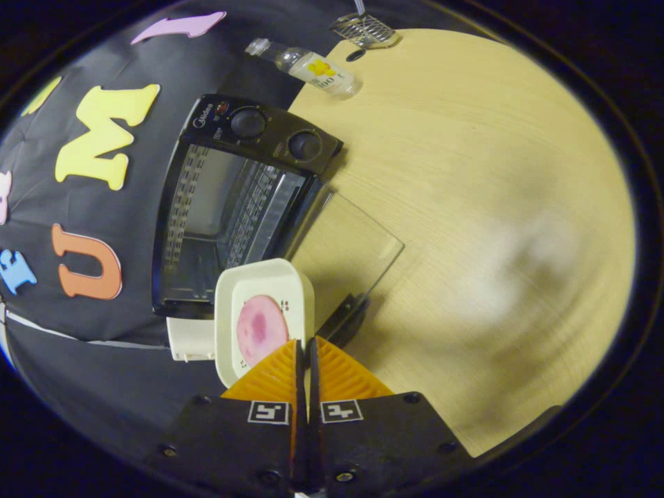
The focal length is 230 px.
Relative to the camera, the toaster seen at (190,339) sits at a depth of 43.7 cm.
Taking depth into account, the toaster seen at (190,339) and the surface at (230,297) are 38.8 cm apart.
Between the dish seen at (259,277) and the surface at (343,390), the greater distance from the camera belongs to the dish seen at (259,277).
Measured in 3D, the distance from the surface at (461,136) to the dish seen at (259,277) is 24.8 cm.
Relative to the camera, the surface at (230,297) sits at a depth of 21.8 cm.
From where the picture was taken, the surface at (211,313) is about 30.2 cm away.
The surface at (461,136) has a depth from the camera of 16.0 cm.
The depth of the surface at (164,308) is 25.8 cm.
